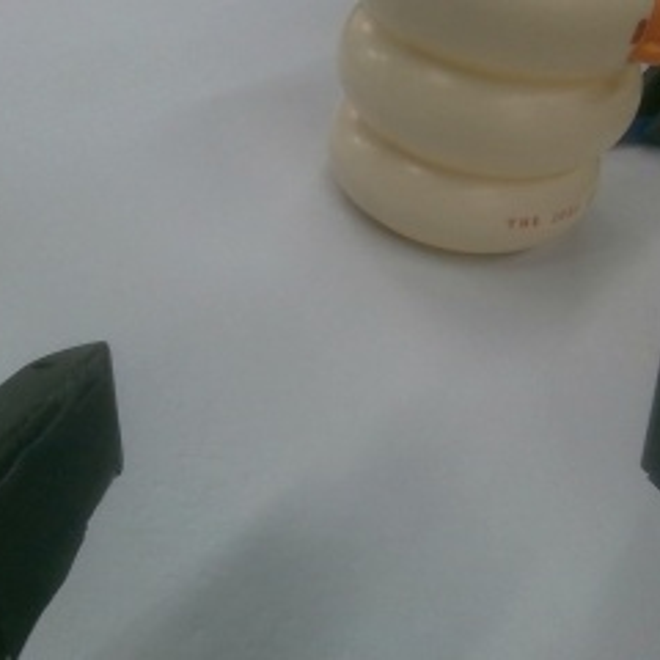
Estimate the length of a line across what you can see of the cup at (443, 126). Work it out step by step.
True size ≈ 9.6 cm
Opposite edges: (334, 126), (625, 126)
Apparent size = 625 − 334 = 291 px
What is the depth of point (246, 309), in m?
0.19
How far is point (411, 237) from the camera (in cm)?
21.1
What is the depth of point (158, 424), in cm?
16.0
